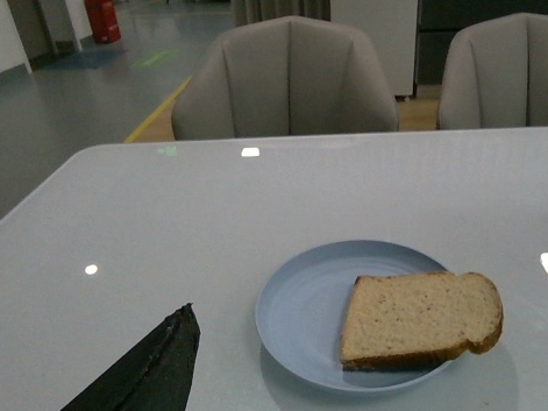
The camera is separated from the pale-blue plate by 46 cm.
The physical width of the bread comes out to 14 cm.
